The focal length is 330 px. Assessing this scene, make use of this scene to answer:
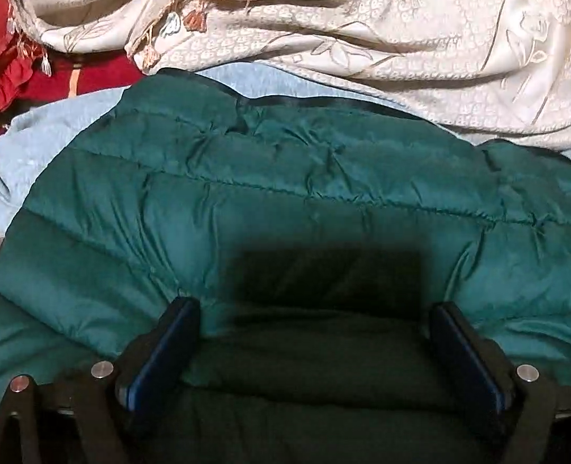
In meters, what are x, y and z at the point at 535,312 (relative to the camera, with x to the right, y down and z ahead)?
(0.094, 0.032, 0.094)

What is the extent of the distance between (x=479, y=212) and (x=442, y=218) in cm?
1.9

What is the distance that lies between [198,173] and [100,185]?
4.7 cm

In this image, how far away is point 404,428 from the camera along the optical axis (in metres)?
0.072

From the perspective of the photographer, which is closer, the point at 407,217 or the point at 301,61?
the point at 407,217

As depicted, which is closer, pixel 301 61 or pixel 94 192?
pixel 94 192

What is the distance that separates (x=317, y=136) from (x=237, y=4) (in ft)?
0.727

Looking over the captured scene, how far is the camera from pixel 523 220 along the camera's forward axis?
11.3cm

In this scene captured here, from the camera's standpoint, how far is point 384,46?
282 millimetres

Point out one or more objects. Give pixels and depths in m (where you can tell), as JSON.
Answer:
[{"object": "pale blue fleece garment", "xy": [6, 162]}, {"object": "dark green quilted puffer jacket", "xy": [318, 215], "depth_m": 0.115}]

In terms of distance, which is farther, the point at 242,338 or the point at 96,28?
the point at 96,28

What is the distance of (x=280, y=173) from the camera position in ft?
0.423

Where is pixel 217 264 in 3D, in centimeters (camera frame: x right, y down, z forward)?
(-2.4, 1.1, 11.2)

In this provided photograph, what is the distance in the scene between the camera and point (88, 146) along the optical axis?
0.152m

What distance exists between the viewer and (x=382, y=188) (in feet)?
0.399

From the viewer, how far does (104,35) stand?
0.899 feet

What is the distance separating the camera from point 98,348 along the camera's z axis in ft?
0.330
